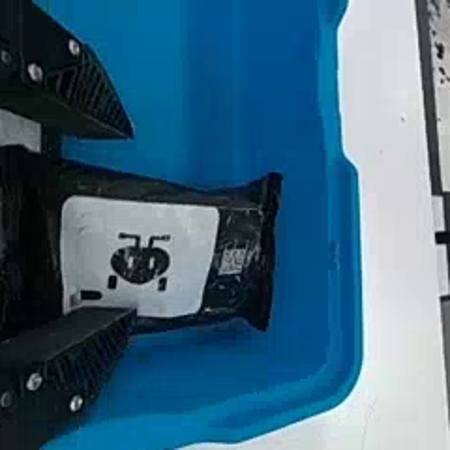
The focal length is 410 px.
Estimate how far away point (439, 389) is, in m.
0.36
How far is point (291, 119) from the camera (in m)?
0.23
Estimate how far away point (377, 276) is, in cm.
32.3
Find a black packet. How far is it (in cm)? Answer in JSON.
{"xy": [152, 246], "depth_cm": 17.5}
